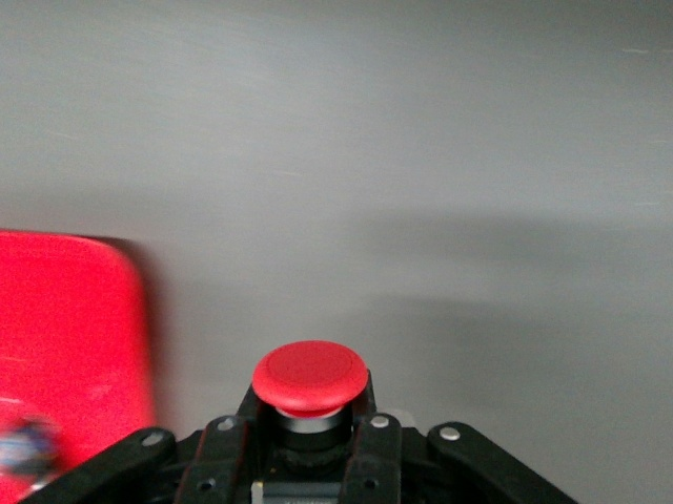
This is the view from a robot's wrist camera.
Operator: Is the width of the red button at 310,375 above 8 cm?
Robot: no
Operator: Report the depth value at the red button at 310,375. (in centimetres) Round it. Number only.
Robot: 13
